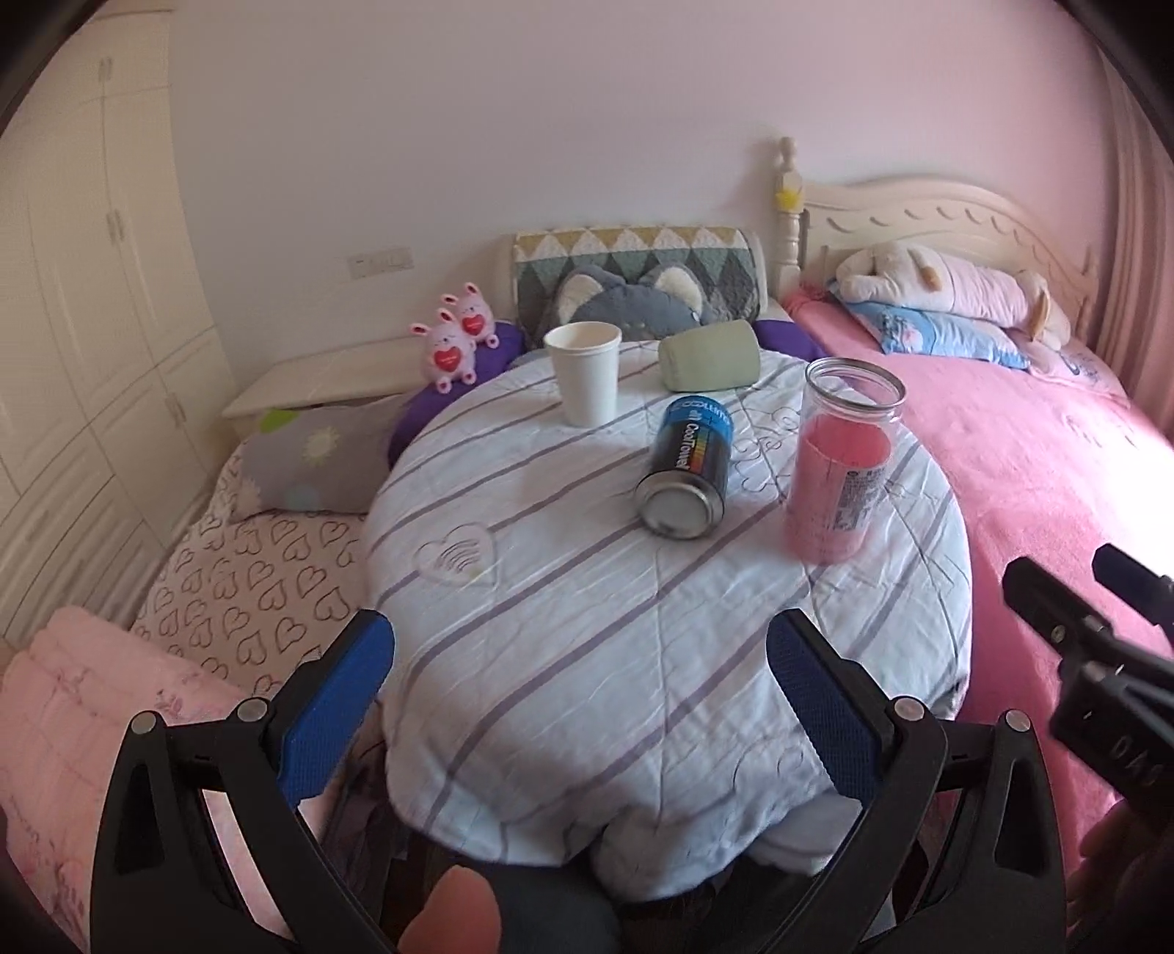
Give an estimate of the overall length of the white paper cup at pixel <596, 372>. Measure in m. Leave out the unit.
0.110
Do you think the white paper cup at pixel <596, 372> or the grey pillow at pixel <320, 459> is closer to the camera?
white paper cup
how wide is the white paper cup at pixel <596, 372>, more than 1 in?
Yes
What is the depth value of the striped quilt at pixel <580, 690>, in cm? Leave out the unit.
24.1
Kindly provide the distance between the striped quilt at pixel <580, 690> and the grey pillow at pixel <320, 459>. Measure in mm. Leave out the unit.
1057
